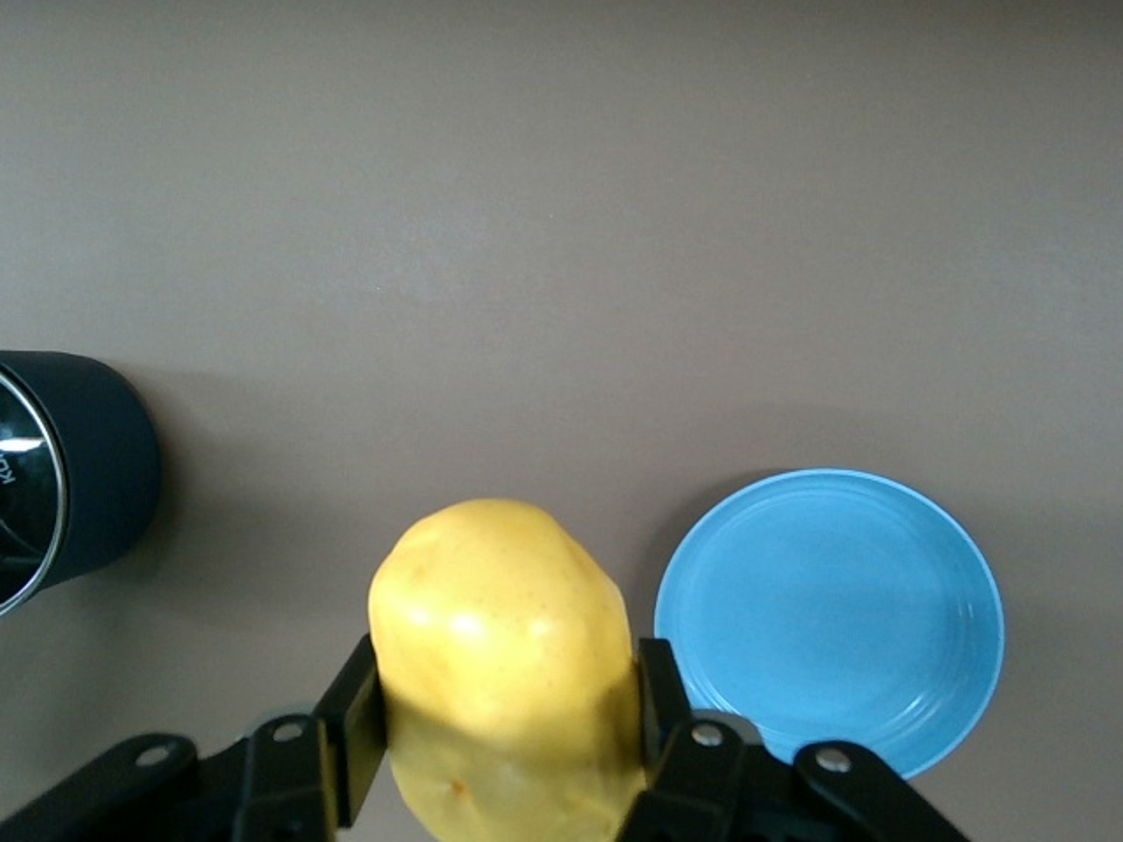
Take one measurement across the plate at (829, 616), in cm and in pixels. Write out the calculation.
Real span: about 19.5 cm
Opposite edges: (692, 528), (985, 709)
Apparent span = sqrt((985 - 692)^2 + (709 - 528)^2) = 344 px
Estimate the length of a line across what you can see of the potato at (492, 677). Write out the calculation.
Real span: about 5.2 cm
Opposite edges: (384, 693), (636, 657)
Apparent span = sqrt((636 - 384)^2 + (693 - 657)^2) = 255 px
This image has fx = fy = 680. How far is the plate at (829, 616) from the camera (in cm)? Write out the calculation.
Depth = focal length * real span / apparent span = 680 * 19.5 / 344 = 38.5 cm
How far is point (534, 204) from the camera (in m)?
0.424
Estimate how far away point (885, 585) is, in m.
0.408
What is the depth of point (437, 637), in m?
0.127
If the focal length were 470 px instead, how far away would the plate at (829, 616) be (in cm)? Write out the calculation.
Depth = focal length * real span / apparent span = 470 * 19.5 / 344 = 26.6 cm
